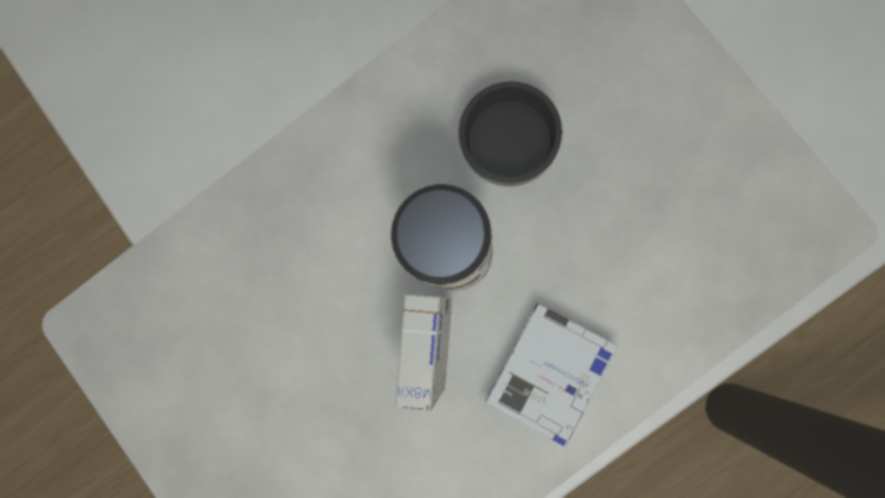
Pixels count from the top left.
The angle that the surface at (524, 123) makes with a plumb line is 90°.
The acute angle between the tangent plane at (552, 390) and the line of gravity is 90°.
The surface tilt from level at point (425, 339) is 0°.
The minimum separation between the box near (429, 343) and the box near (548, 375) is 2.9 cm.
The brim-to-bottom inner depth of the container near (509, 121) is 2.7 cm.
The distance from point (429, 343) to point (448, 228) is 6.5 cm.
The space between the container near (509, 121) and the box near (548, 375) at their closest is 8.1 cm.
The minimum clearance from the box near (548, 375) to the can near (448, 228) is 4.0 cm.
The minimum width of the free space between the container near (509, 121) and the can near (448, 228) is 2.6 cm.
